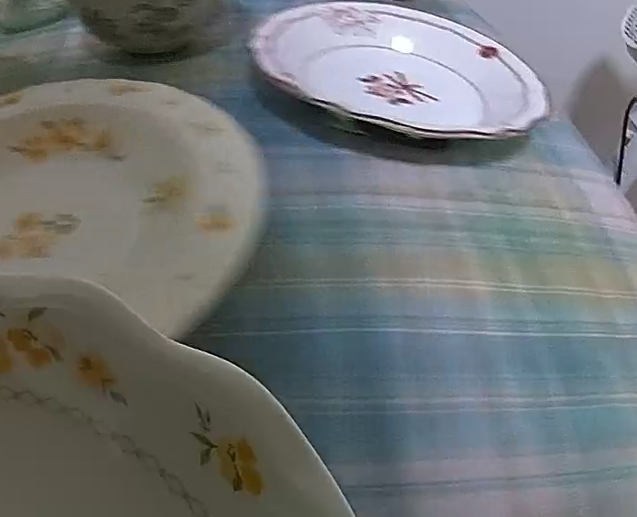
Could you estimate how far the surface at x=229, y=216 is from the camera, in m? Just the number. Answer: 0.202
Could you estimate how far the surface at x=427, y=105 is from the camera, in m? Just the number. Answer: 0.329
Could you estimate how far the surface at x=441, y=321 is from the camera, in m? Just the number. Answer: 0.219
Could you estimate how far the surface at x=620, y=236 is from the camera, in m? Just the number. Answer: 0.278
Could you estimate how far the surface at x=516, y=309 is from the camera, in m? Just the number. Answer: 0.229
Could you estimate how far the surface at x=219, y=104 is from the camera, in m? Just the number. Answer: 0.318
